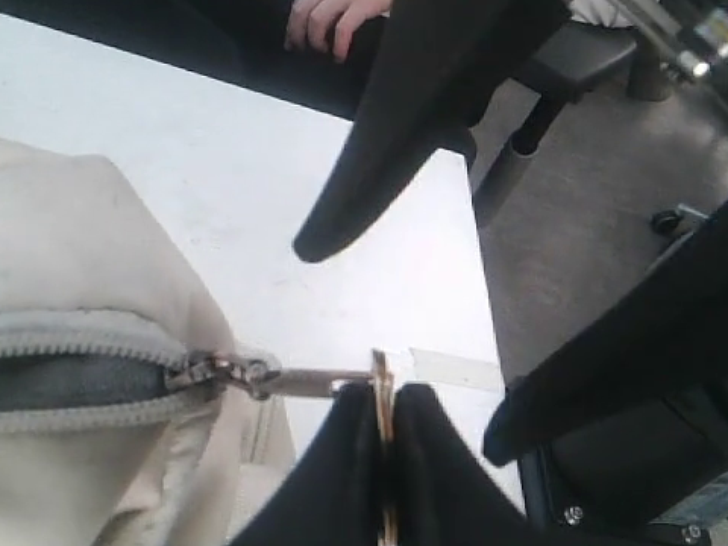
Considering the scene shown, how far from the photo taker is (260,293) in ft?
1.33

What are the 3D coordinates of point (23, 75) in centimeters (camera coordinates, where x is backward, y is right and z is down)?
(-46.1, -20.9, -12.2)

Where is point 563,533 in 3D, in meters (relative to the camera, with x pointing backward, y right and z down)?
(-0.358, 0.094, 0.122)

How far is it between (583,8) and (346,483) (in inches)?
30.00

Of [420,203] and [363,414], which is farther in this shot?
[420,203]

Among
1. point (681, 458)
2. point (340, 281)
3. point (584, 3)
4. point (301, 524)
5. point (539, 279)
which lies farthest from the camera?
point (539, 279)

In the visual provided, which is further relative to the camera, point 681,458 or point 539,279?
point 539,279

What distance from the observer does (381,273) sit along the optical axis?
17.61 inches

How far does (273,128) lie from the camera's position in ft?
1.67

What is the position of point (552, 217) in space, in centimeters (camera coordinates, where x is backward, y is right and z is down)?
(-169.8, 43.2, -12.7)

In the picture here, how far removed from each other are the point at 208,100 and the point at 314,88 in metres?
0.24

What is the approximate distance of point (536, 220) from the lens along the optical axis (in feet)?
5.49

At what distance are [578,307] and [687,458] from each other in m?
1.23

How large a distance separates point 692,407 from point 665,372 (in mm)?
206

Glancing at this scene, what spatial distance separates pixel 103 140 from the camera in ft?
1.46

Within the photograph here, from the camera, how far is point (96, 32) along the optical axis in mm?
537

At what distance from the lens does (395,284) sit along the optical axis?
44.4cm

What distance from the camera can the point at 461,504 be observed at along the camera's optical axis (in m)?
0.08

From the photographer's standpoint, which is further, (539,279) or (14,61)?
(539,279)

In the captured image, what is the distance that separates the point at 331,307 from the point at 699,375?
0.30 metres

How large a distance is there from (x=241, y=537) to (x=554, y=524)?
1.032 feet

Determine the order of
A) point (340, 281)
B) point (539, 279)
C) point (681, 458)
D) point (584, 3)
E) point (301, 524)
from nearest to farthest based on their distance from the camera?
point (301, 524) < point (681, 458) < point (340, 281) < point (584, 3) < point (539, 279)

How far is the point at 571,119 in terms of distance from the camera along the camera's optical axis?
2050 millimetres
